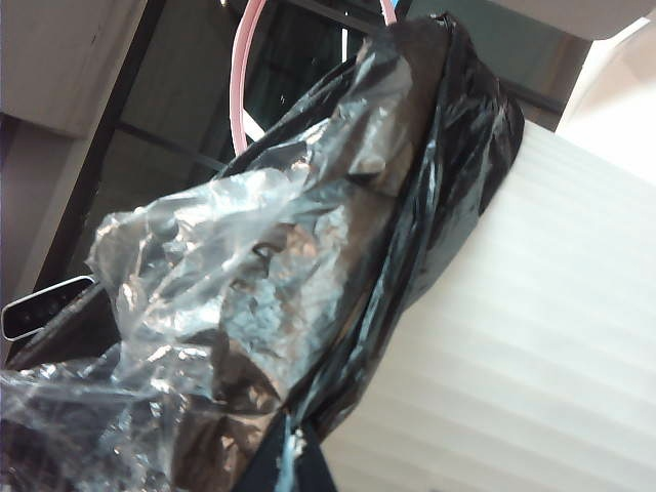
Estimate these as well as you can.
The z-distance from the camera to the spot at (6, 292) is 2.77 m.
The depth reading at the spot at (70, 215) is 2.84 m.
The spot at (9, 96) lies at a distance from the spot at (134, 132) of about 0.97 m.
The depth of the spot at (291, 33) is 3.17 m.
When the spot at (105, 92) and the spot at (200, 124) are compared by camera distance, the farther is the spot at (200, 124).
